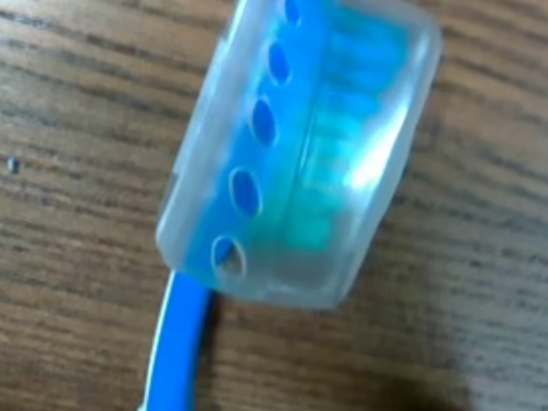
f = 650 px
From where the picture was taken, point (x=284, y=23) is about 7 centimeters away.
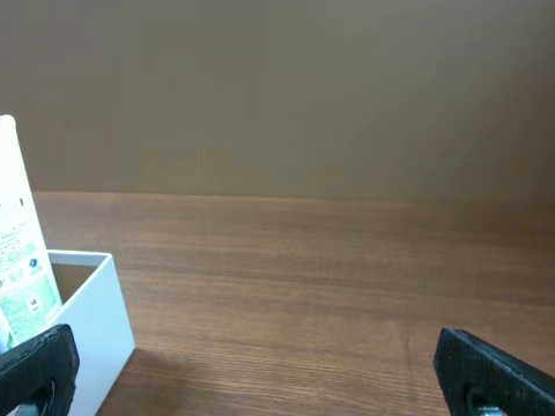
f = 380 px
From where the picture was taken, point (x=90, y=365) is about 27 centimeters away.
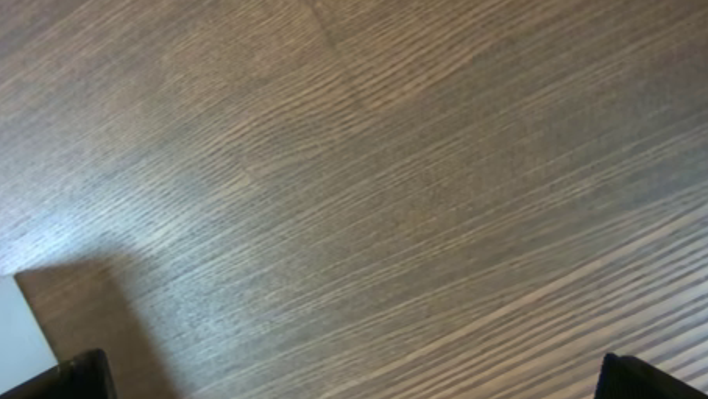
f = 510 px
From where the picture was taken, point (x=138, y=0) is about 30 centimeters away.
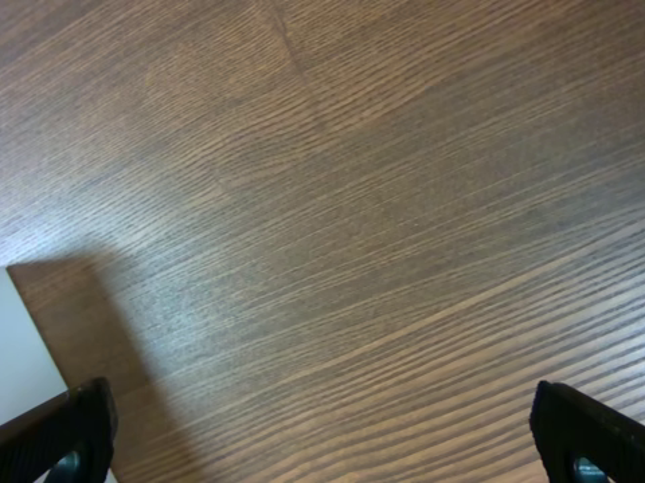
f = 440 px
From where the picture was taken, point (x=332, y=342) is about 27 centimeters away.
